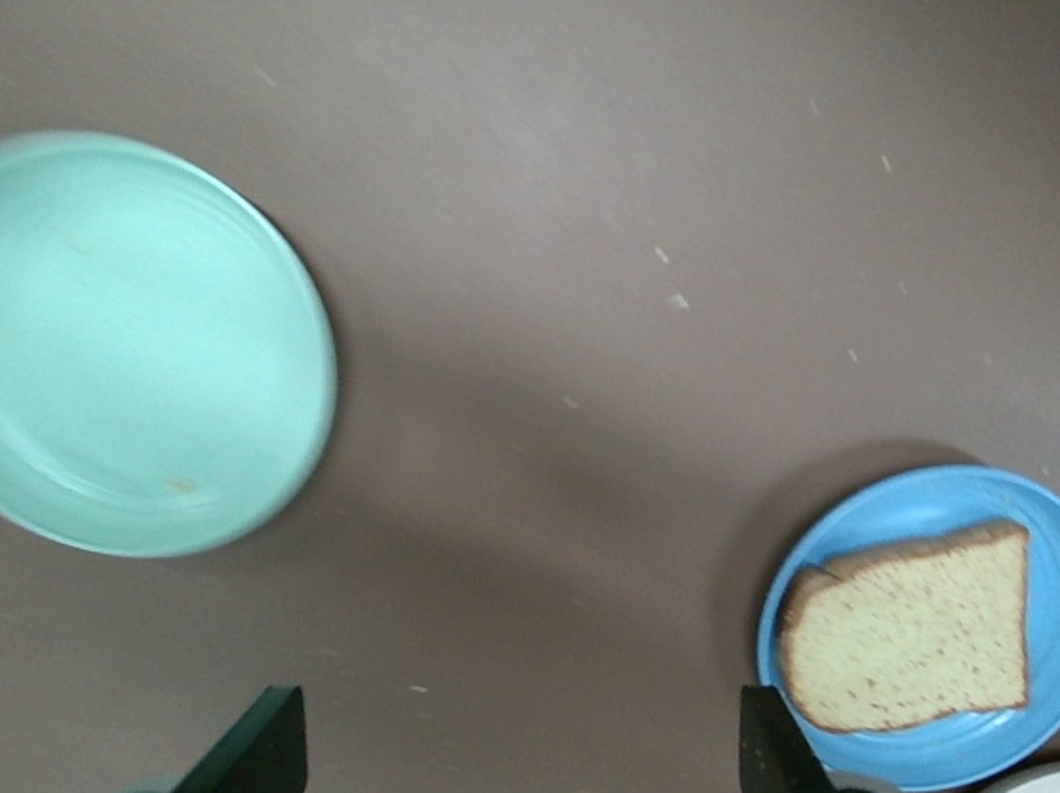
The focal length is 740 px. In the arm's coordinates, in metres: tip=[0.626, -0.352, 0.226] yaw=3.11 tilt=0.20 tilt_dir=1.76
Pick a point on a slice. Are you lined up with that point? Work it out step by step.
Slice: pixel (901, 634)
Going straight down, the gripper lands at: (531, 418)
Offset right in the picture ≈ 0.198 m
Offset up in the picture ≈ -0.121 m
Picture right, in the arm's axes = (cos(yaw), sin(yaw)) = (cos(3.11), sin(3.11)) = (-1.000, 0.032)
Picture up, in the arm's axes = (-sin(yaw), cos(yaw)) = (-0.032, -1.000)
Move = offset right · picture right + offset up · picture up = 0.198 · (-1.000, 0.032) + (-0.121) · (-0.032, -1.000) = (-0.194, 0.127) m
Target = tip + move = (0.626, -0.352) + (-0.194, 0.127) = (0.432, -0.225) m
Length of the move = √((-0.194)² + 0.127²) = 0.232 m
Lined up (within 0.02 m)? 0.232 ≥ 0.02, so no
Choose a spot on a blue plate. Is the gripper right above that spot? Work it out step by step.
Blue plate: pixel (960, 748)
Going straight down, the gripper lands at: (531, 418)
Offset right in the picture ≈ 0.247 m
Offset up in the picture ≈ -0.203 m
Picture right, in the arm's axes = (cos(yaw), sin(yaw)) = (cos(3.11), sin(3.11)) = (-1.000, 0.032)
Picture up, in the arm's axes = (-sin(yaw), cos(yaw)) = (-0.032, -1.000)
Move = offset right · picture right + offset up · picture up = 0.247 · (-1.000, 0.032) + (-0.203) · (-0.032, -1.000) = (-0.241, 0.211) m
Target = tip + move = (0.626, -0.352) + (-0.241, 0.211) = (0.385, -0.141) m
Length of the move = √((-0.241)² + 0.211²) = 0.320 m
Lined up (within 0.02 m)? 0.320 ≥ 0.02, so no
